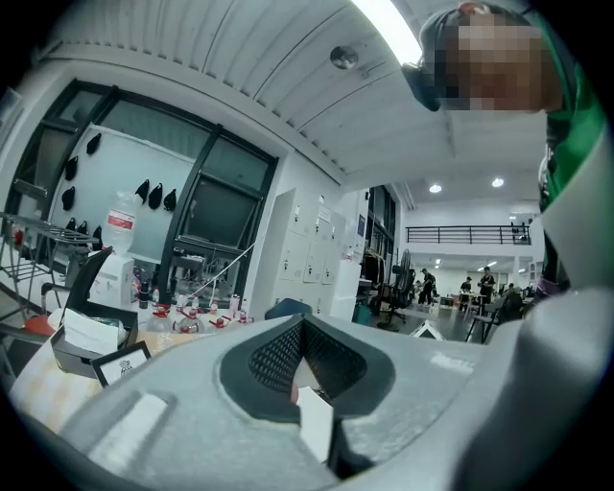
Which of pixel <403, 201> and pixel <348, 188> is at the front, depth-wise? pixel <348, 188>
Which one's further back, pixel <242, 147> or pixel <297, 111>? pixel <242, 147>
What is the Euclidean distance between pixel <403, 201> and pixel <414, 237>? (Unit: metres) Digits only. 1.80
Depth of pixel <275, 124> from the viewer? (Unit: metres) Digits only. 1.60
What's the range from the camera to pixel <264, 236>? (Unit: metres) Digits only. 1.66
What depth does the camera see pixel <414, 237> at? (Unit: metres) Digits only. 5.95
